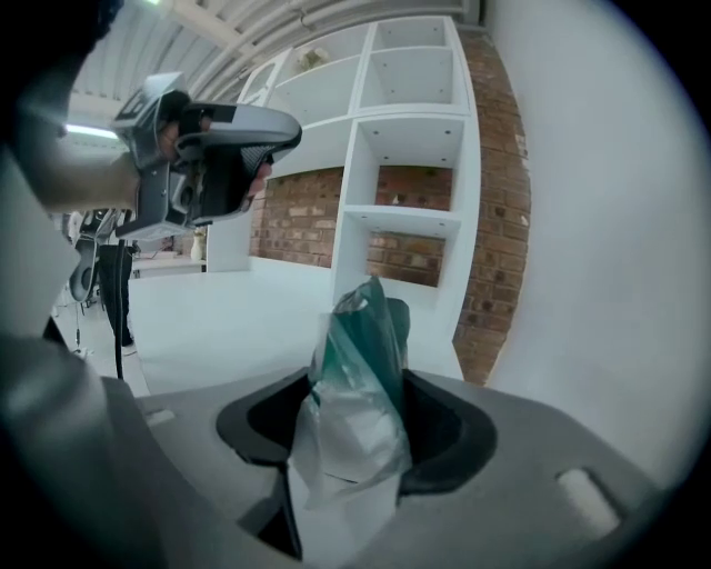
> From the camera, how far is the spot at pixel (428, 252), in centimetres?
approx. 62.5 centimetres
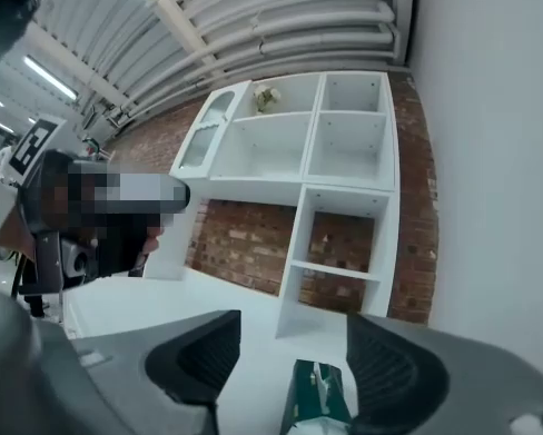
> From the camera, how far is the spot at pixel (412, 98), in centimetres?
approx. 82.3 centimetres
